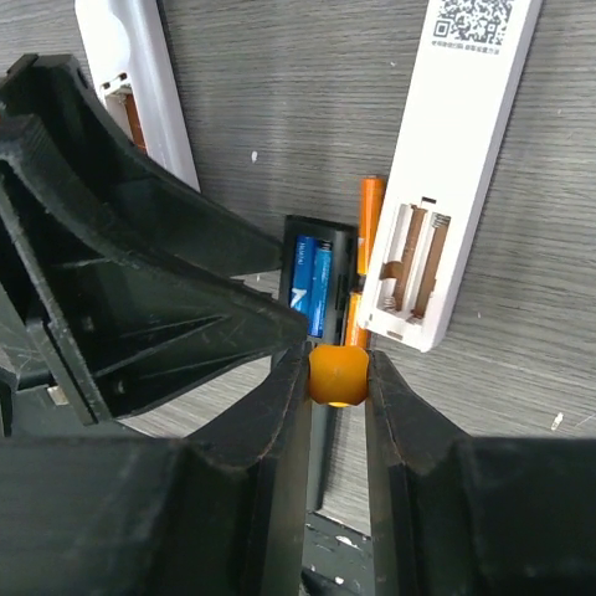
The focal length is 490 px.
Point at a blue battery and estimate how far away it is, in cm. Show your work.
Pixel: (323, 261)
Edge pixels: (314, 335), (324, 243)
Span in the image = sqrt((324 - 314)^2 + (335 - 243)^2) = 93 px
Physical span: about 4.4 cm
Distance from the camera = focal length * physical span / span in the image = 490 * 4.4 / 93 = 23.2 cm
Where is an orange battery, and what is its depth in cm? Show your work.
Pixel: (373, 189)
Edge pixels: (368, 269), (373, 177)
Span in the image = sqrt((373 - 368)^2 + (269 - 177)^2) = 92 px
Physical span: about 3.9 cm
Distance from the camera = focal length * physical span / span in the image = 490 * 3.9 / 92 = 20.8 cm
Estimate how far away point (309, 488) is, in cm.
26.1
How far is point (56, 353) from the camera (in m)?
0.146
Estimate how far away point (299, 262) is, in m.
0.229
